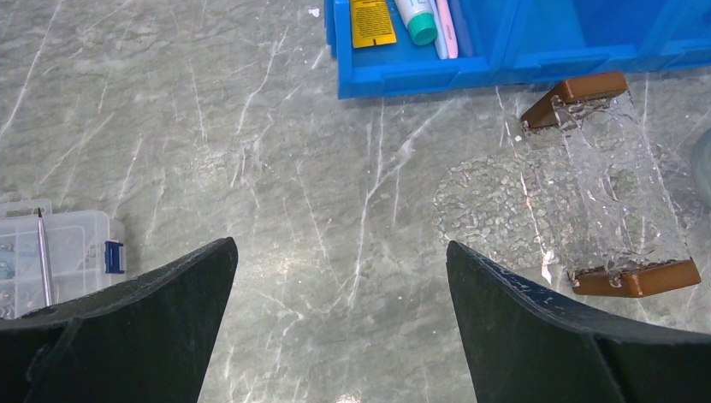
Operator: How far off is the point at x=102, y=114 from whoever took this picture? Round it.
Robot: 37cm
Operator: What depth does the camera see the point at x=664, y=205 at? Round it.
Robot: 31cm
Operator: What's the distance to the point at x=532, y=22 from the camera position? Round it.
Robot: 42cm
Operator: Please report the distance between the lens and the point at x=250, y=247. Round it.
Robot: 35cm
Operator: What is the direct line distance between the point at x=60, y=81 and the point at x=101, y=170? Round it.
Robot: 11cm
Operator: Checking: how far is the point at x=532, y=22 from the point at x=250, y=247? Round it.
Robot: 40cm
